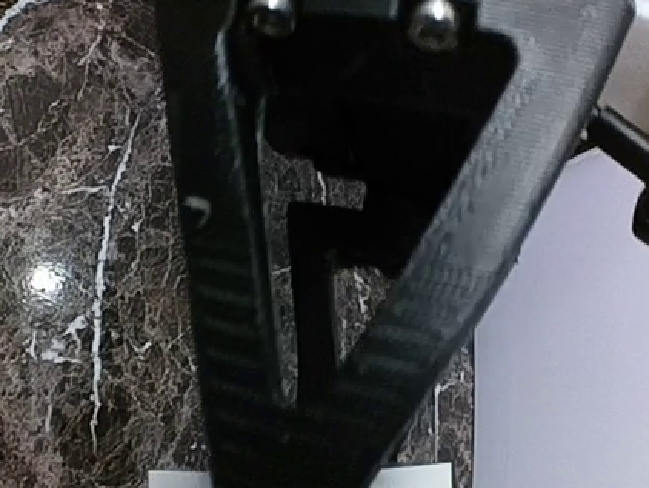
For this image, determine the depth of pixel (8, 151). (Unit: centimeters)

Roughly 33.3 centimeters.

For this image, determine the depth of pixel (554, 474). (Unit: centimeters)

Roughly 54.9 centimeters.

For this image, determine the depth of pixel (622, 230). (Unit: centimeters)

Roughly 65.8 centimeters.

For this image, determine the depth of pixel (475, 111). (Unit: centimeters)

Roughly 7.0 centimeters.

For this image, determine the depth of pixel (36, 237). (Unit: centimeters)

Roughly 32.8 centimeters.

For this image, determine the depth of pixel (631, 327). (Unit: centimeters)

Roughly 58.0 centimeters.

